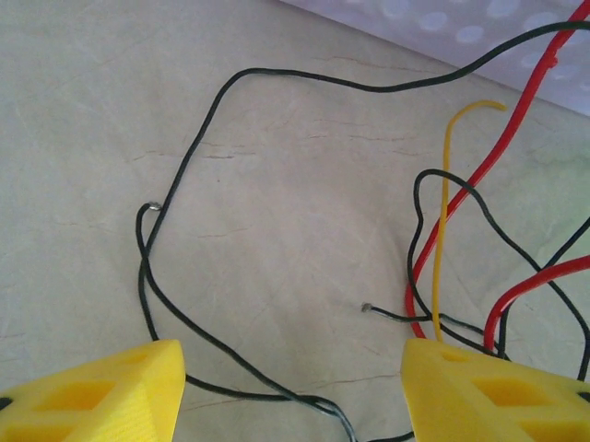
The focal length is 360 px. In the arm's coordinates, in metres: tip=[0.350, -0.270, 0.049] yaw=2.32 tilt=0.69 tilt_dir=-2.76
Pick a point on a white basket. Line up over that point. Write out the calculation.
White basket: at (452, 31)
Where the gripper would land: (267, 343)
Error right in the picture ≈ 0.061 m
Error up in the picture ≈ 0.108 m
Picture right, in the arm's axes = (cos(yaw), sin(yaw)) = (cos(2.32), sin(2.32)) = (-0.681, 0.732)
Picture up, in the arm's axes = (-sin(yaw), cos(yaw)) = (-0.732, -0.681)
Move = error right · picture right + error up · picture up = 0.061 · (-0.681, 0.732) + 0.108 · (-0.732, -0.681) = (-0.121, -0.029) m
New position = tip + move = (0.350, -0.270) + (-0.121, -0.029) = (0.229, -0.299) m
Distance to move = √((-0.121)² + (-0.029)²) = 0.124 m
Lined up before moving (within 0.02 m)? 0.124 ≥ 0.02, so no
